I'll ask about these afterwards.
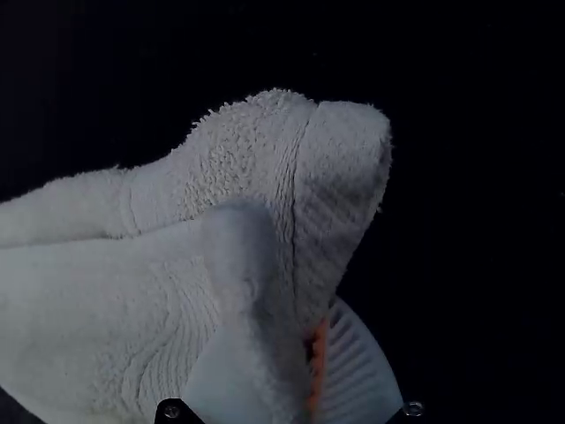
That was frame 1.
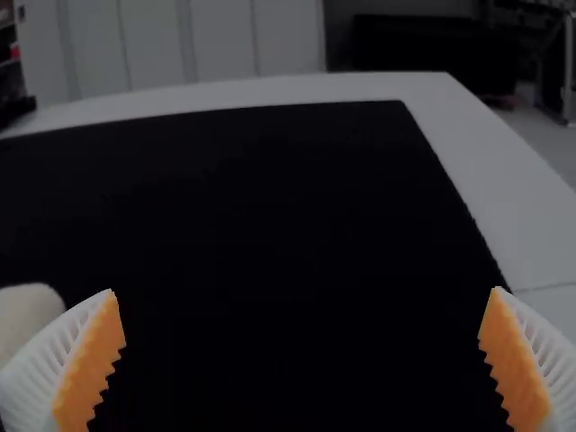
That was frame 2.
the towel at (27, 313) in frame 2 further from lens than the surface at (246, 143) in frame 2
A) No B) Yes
A
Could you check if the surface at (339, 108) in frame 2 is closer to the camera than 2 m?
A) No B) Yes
B
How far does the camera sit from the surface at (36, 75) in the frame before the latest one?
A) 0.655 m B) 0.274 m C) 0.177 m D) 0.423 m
B
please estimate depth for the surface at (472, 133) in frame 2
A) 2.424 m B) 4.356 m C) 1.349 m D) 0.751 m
D
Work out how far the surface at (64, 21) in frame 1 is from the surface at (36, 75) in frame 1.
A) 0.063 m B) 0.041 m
B
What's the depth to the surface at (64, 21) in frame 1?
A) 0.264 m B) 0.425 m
A
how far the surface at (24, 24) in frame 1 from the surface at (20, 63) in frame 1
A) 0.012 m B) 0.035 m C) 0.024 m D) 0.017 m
B
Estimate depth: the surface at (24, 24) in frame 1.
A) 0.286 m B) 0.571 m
A
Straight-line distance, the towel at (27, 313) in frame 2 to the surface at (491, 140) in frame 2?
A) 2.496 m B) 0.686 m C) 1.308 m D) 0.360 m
B
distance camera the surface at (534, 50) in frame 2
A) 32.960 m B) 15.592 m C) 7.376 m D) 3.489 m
D
